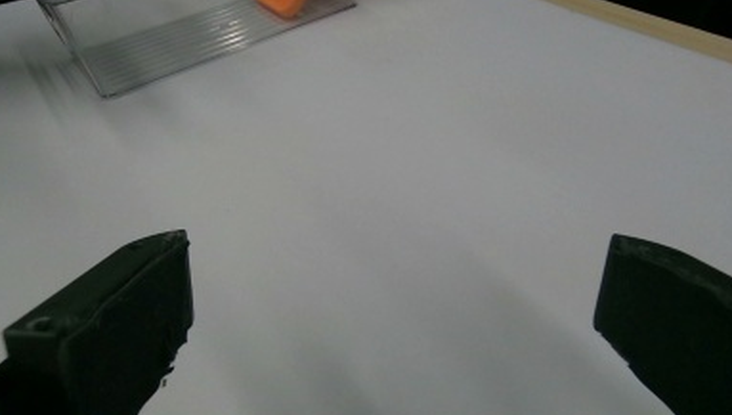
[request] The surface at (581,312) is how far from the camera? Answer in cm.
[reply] 19.2 cm
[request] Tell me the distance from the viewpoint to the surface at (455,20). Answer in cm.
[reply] 38.9 cm
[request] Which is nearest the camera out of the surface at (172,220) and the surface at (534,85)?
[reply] The surface at (172,220)
